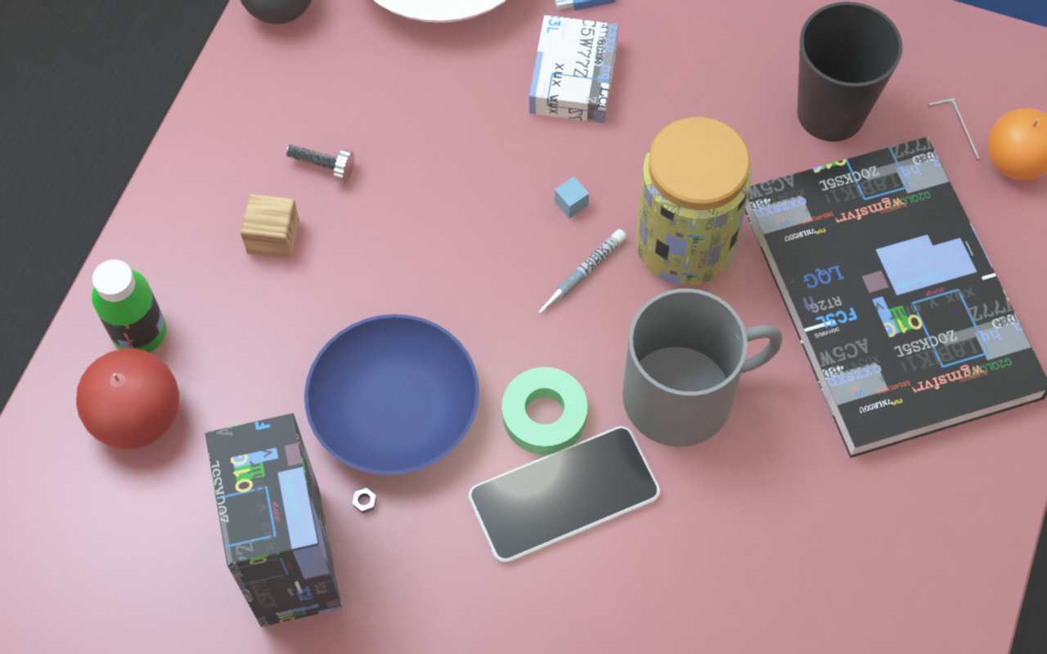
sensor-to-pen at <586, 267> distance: 1.39 m
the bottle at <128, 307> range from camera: 1.30 m
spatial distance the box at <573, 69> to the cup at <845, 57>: 0.24 m
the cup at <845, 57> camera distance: 1.44 m
